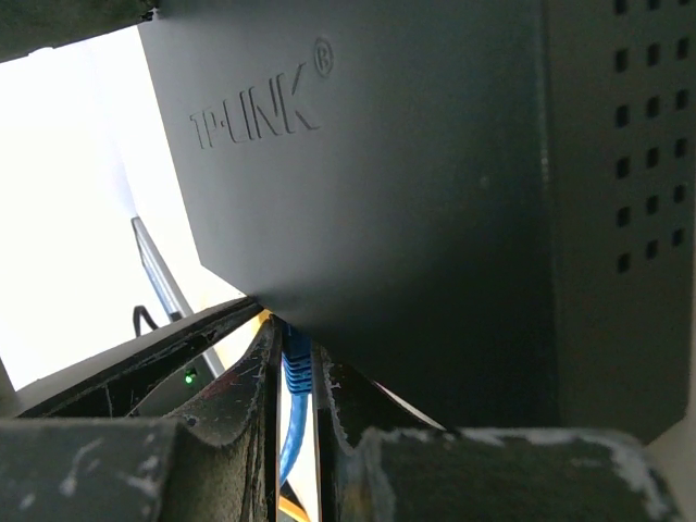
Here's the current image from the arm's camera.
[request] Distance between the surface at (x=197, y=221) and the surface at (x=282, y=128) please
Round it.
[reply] Somewhere around 8 cm.
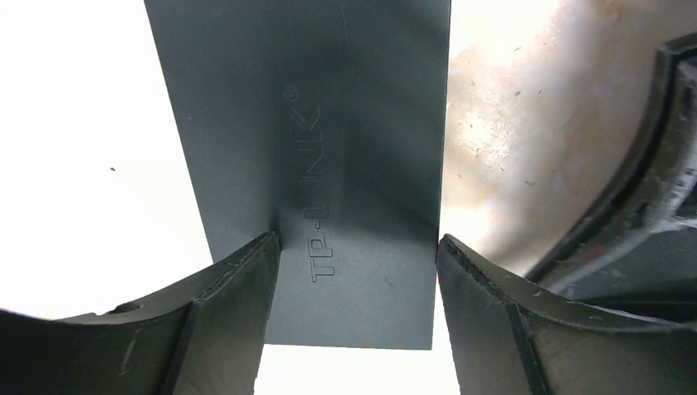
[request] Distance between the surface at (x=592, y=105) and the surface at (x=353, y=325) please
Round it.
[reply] Somewhere around 14 cm.
